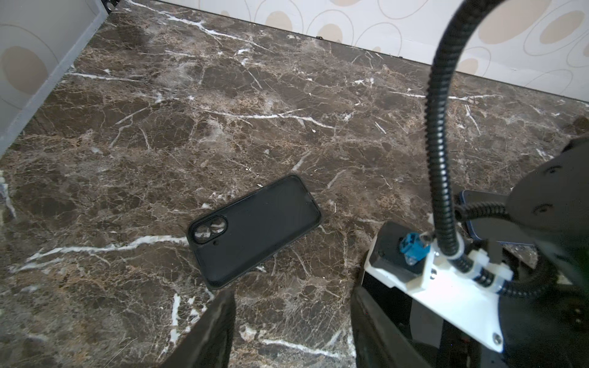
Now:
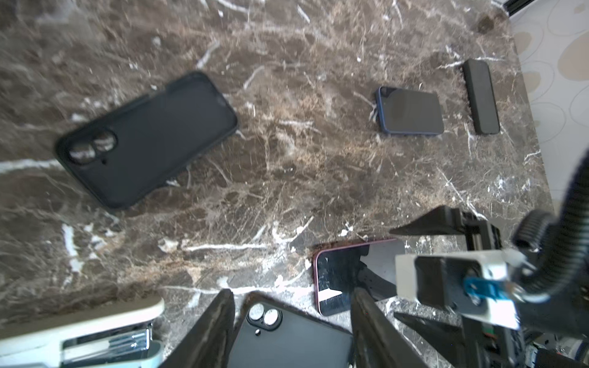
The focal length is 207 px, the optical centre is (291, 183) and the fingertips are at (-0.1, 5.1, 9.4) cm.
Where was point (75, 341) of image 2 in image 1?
out of view
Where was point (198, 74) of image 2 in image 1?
[293, 176]
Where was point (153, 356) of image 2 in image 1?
out of view
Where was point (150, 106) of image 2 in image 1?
[254, 199]
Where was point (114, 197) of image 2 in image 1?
[215, 275]
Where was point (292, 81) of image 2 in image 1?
[370, 182]
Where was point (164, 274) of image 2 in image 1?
[239, 365]
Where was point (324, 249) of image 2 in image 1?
out of view
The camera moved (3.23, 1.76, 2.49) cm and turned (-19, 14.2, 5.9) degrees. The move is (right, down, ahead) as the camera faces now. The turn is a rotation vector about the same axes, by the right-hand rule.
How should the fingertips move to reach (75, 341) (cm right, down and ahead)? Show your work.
In image 1: out of view, so can't triangulate
Estimated depth ≈ 15.0 cm
Right of the camera ≈ -15.7 cm
Down from the camera ≈ 10.7 cm
From the fingertips = (right, down, depth) − fingertips = (-15.7, 10.7, 15.0) − (-0.1, 5.1, 9.4) = (-15.6, 5.6, 5.6) cm
Is that point where the fingertips would close? no
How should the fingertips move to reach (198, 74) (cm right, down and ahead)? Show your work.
In image 1: (293, 176)
Lens distortion: small
Without the rotation = (293, 176) rotated by (19, -14.2, -5.9) degrees = (234, 105)
Disparity in x = 234 − 198 = 36 px
Pixels from centre = 234 − 291 = -57 px
Depth = (focal length × move right − pixels from centre × move ahead) / disparity = (207 × 3.23 − (-57) × 2.49) / 36 = (668.61 − (-141.93)) / 36 = 810.54 / 36 = 22.5 cm
Right of the camera ≈ -10.1 cm
Down from the camera ≈ -11.1 cm
From the fingertips = (right, down, depth) − fingertips = (-10.1, -11.1, 22.5) − (-0.1, 5.1, 9.4) = (-10.0, -16.2, 13.1) cm
Is that point where the fingertips would close? no
